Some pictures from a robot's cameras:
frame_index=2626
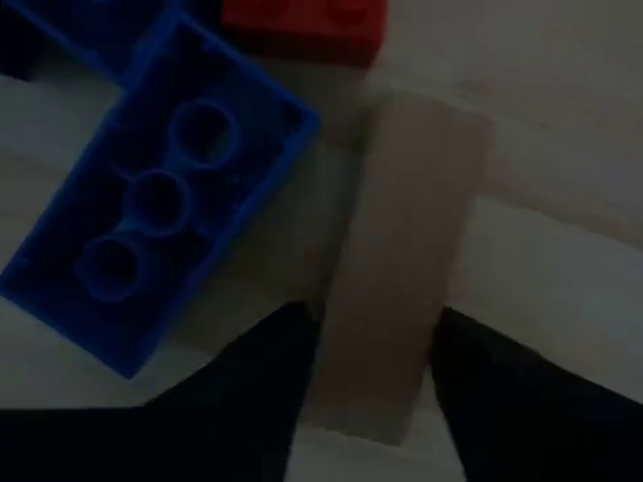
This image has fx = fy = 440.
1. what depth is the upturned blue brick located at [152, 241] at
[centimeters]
roughly 9.1 cm
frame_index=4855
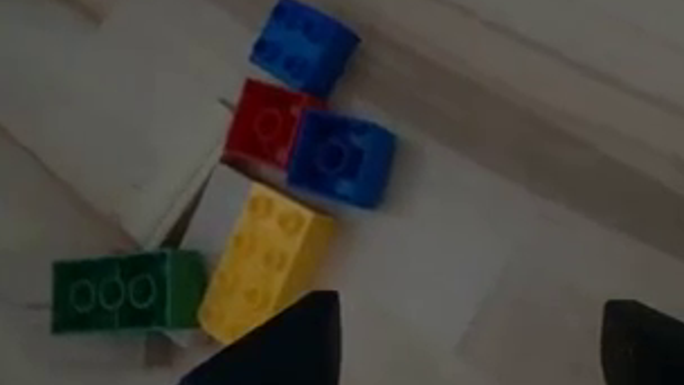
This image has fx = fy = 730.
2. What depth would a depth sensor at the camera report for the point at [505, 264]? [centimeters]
roughly 26.6 cm
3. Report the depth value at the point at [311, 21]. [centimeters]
roughly 29.7 cm
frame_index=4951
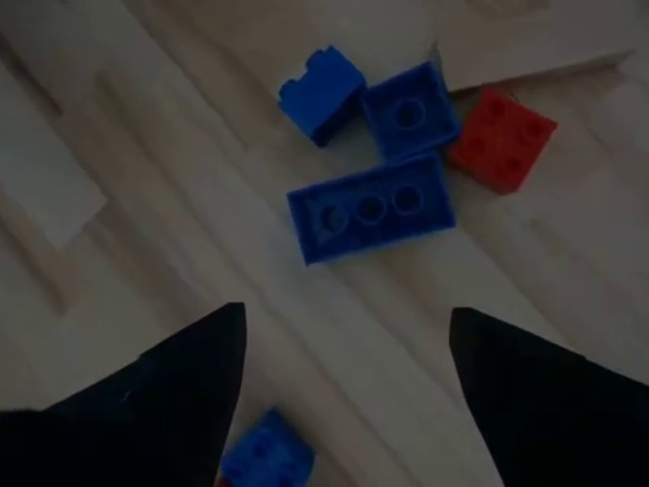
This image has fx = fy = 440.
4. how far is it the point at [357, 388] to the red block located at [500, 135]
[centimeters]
roughly 12.8 cm
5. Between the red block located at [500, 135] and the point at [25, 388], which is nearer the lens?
the red block located at [500, 135]
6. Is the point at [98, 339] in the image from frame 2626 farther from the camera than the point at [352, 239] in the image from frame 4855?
no
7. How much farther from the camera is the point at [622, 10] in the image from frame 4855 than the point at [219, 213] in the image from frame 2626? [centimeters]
17.0 cm
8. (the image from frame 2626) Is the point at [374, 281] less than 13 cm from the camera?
yes
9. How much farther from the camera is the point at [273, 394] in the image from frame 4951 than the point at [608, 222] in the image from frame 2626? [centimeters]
11.3 cm
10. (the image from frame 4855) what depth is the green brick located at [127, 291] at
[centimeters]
roughly 30.3 cm
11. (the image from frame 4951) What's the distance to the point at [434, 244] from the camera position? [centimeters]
roughly 20.0 cm
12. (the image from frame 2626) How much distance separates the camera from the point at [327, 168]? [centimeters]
roughly 9.7 cm
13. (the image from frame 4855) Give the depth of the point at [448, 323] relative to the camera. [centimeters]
roughly 27.4 cm
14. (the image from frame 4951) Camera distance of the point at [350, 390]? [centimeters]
roughly 20.8 cm
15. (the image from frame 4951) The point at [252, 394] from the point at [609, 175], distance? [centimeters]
roughly 18.9 cm
